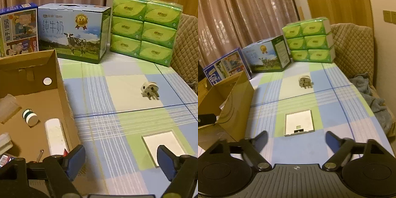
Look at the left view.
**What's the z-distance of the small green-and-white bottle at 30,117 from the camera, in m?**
0.362 m

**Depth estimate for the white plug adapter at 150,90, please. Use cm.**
51.0 cm

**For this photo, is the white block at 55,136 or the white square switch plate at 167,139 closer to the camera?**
the white block

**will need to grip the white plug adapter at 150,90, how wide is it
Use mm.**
55 mm

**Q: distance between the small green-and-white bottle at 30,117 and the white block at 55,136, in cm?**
8.1 cm

